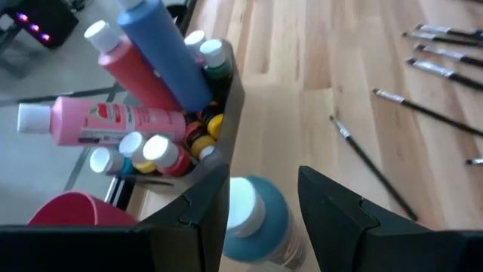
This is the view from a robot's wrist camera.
Side of the pink bottle at column 121, row 60 with respect to the end effector: left or right?
a. left b. right
a.
Side of the silver ferrule at column 341, row 128 with respect to the end effector: left or right?
a. right b. left
a.
Side of the tall blue bottle at column 145, row 20 with respect to the end effector: left or right?
a. right b. left
b.
How far does the hand need to go straight ahead to be even with the silver ferrule at column 341, row 128?
a. 18.6 cm b. 11.9 cm c. 28.9 cm d. 44.9 cm
a.
In the wrist view, how should the gripper be shifted to sit in line with the white cap at column 247, row 205? [centimetres]
Left 0.8 cm / down 1.4 cm
How far must the jaws travel forward to reach the level of the pink bottle at column 121, row 60?
a. 17.8 cm b. 8.4 cm
a.
In the direction the gripper is pointing, how far off is the tall blue bottle at column 145, row 20?
a. 15.7 cm b. 22.8 cm
a.
Where does the tall blue bottle at column 145, row 20 lie vertically with respect to the gripper's line of approach, according to the wrist camera?
a. up 8.2 cm b. down 8.2 cm
a.
